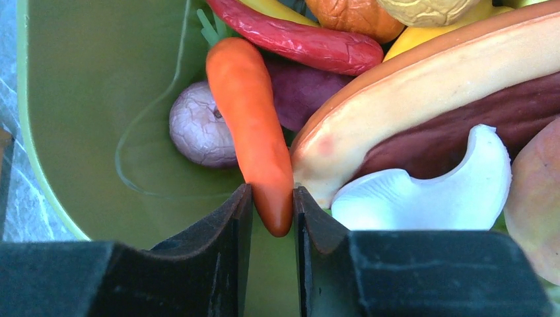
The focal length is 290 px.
Determine whether the surface at (263, 95) or the surface at (451, 88) is closer to the camera.
[1] the surface at (263, 95)
[2] the surface at (451, 88)
-> 2
What distance is the surface at (230, 78) from the camera at?
[1] 17.7 cm
[2] 9.0 cm
-> 1
I want to know how far the surface at (217, 82) is from the camera.
[1] 32.4 cm
[2] 57.2 cm
[3] 18.3 cm
-> 3
At what distance from the camera does the surface at (100, 69) appear?
[1] 3.6 cm
[2] 1.6 cm
[3] 17.0 cm
[4] 7.8 cm
-> 3
